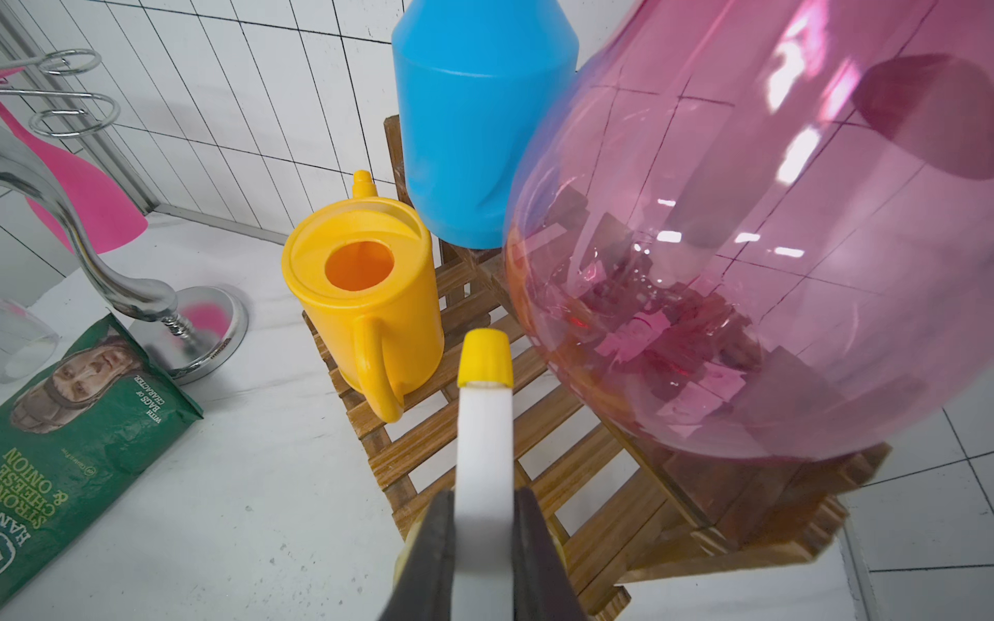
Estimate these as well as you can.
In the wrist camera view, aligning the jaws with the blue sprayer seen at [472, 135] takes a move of 0.6 cm to the left and 8.4 cm up.
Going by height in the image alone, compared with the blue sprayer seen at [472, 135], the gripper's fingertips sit lower.
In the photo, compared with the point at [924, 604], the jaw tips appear higher.
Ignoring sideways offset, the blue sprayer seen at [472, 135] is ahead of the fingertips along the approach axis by 11.7 cm.
